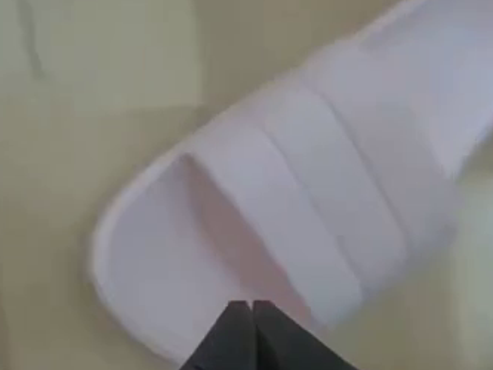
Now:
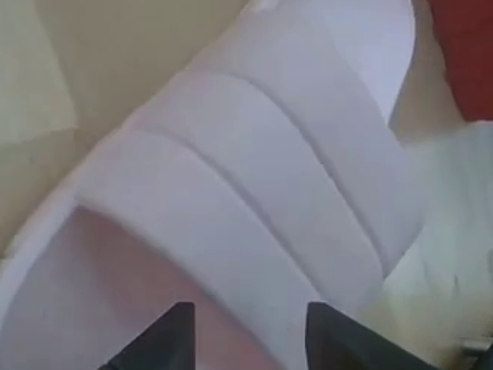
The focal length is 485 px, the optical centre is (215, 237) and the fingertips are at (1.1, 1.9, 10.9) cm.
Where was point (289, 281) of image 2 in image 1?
[321, 245]
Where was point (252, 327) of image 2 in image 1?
[287, 271]
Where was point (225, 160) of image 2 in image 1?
[288, 149]
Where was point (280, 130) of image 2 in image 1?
[333, 136]
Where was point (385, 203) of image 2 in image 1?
[420, 204]
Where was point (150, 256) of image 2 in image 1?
[230, 205]
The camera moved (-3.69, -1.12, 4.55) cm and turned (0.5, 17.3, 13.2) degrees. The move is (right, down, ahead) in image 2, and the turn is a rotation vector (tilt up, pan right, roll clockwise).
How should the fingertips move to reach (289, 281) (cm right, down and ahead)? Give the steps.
Same point in image 1: (321, 245)
Lens distortion: small
Corrected for the turn = (321, 245) rotated by (-0.5, -17.3, -13.2) degrees = (174, 242)
Parallax in x = 174 - 289 = -115 px
Pixels from centre = 174 - 215 = -41 px
Depth = (focal length * move right - pixels from centre * move ahead) / parallax = (485 * (-3.69) - (-41) * 4.55) / (-115) = (-1789.65 - (-186.55)) / (-115) = -1603.1 / (-115) = 13.9 cm
Right of the camera = (x - centre x) * depth / focal length = (289 - 215) * 13.9 / 485 = 2.1 cm
Down from the camera = (y - centre y) * depth / focal length = (281 - 237) * 13.9 / 485 = 1.3 cm
From the fingertips = (right, down, depth) - fingertips = (2.1, 1.3, 13.9) - (1.1, 1.9, 10.9) = (1.0, -0.6, 3.0) cm
Between the fingers? no
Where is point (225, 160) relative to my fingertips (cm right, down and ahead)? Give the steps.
Same point in image 1: (288, 149)
Lens distortion: small
Corrected for the turn = (288, 149) rotated by (-0.5, -17.3, -13.2) degrees = (120, 155)
Parallax in x = 120 - 225 = -105 px
Pixels from centre = 120 - 215 = -95 px
Depth = (focal length * move right - pixels from centre * move ahead) / parallax = (485 * (-3.69) - (-95) * 4.55) / (-105) = (-1789.65 - (-432.25)) / (-105) = -1357.4 / (-105) = 12.9 cm
Right of the camera = (x - centre x) * depth / focal length = (225 - 215) * 12.9 / 485 = 0.3 cm
Down from the camera = (y - centre y) * depth / focal length = (160 - 237) * 12.9 / 485 = -2.0 cm
From the fingertips = (right, down, depth) - fingertips = (0.3, -2.0, 12.9) - (1.1, 1.9, 10.9) = (-0.8, -3.9, 2.0) cm
Between the fingers? no
